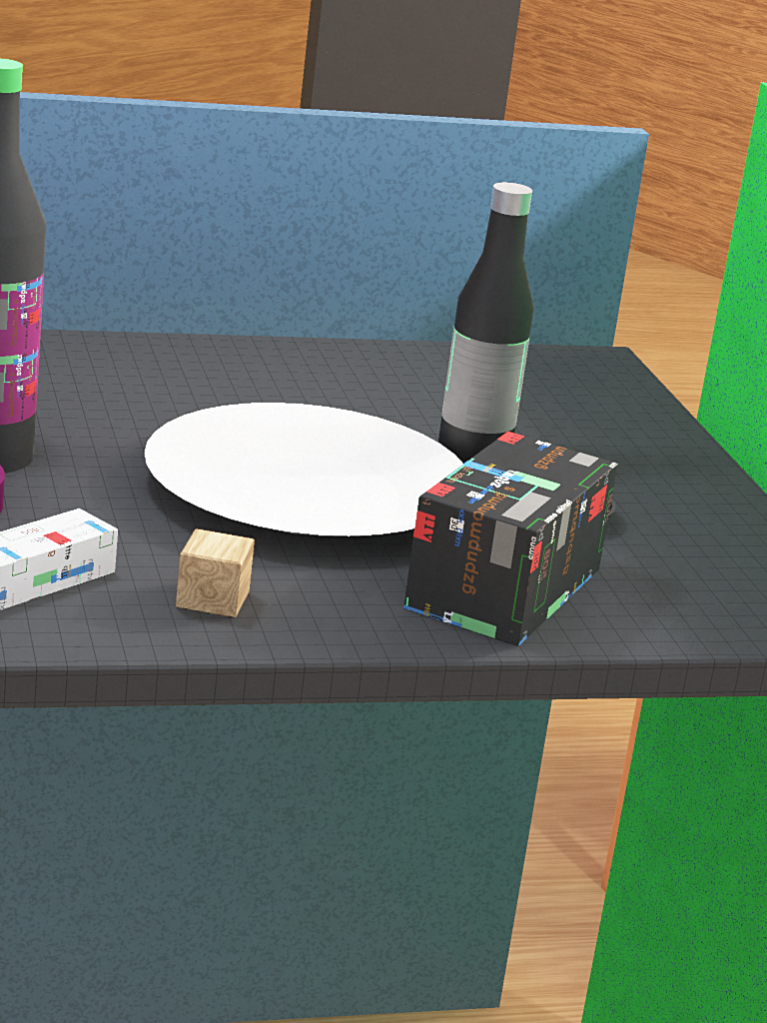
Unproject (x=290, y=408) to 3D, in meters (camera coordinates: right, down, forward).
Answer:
(-0.076, -0.084, 1.741)

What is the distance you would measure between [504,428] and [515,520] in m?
0.279

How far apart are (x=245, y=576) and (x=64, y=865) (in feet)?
2.876

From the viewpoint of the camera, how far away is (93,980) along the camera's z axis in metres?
2.301

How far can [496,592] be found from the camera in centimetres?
144.7

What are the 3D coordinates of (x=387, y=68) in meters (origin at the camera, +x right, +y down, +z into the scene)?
(0.007, -0.700, 3.393)

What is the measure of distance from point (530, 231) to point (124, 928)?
85.5 cm

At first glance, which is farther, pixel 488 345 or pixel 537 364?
pixel 537 364

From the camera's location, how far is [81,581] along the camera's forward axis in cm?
146.1

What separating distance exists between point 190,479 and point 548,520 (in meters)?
0.316

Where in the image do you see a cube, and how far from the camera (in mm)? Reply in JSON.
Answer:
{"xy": [215, 572], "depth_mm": 1431}

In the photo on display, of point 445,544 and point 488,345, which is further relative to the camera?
point 488,345

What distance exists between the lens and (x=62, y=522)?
1467mm

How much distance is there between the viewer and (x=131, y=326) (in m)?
1.996

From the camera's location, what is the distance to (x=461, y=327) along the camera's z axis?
1.673 meters

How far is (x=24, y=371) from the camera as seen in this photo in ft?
5.217

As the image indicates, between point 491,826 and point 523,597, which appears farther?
point 491,826

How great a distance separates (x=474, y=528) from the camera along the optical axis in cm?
143.9

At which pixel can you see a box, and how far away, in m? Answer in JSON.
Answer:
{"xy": [509, 536], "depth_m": 1.429}
